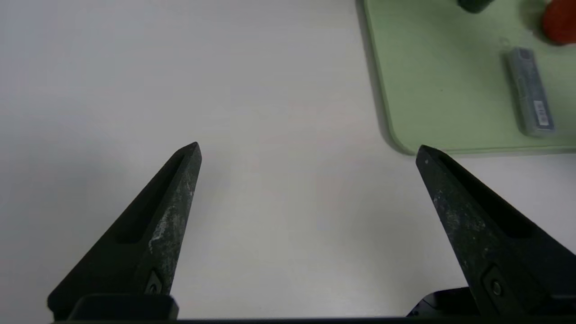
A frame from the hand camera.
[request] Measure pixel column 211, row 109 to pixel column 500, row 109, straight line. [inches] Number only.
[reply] 14
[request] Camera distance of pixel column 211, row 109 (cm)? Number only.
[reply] 31
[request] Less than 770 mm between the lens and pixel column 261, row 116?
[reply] yes
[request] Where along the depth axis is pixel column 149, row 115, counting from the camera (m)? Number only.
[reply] 0.29
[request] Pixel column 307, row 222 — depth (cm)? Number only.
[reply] 29
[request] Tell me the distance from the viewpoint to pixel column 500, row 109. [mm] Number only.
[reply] 368
